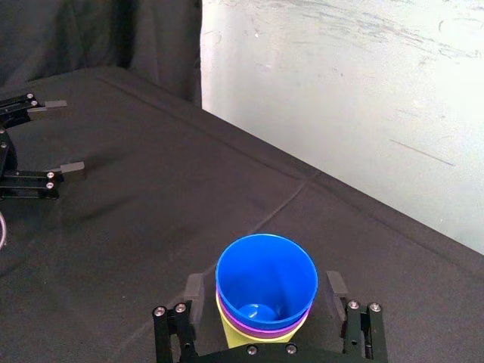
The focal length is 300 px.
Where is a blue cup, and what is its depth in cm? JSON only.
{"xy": [266, 275], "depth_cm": 23.0}
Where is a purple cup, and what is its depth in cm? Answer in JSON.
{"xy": [266, 334], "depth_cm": 17.4}
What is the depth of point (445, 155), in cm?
55.4
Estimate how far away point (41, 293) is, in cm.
27.6
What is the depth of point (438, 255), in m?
0.34
